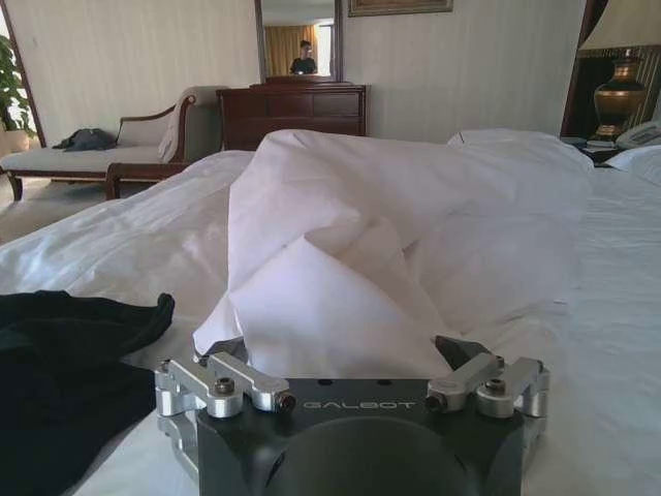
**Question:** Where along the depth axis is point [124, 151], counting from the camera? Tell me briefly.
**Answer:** Close to 11.4 ft.

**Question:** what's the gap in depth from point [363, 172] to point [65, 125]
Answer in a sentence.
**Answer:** The gap is 12.0 ft.

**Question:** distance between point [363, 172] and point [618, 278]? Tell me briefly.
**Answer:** About 2.3 ft, straight-line.

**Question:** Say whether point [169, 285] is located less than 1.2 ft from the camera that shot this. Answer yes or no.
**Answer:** No

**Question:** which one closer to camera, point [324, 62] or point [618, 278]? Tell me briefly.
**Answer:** Closer: point [618, 278]

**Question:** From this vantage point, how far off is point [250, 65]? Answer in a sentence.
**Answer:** Point [250, 65] sits about 11.3 ft away.

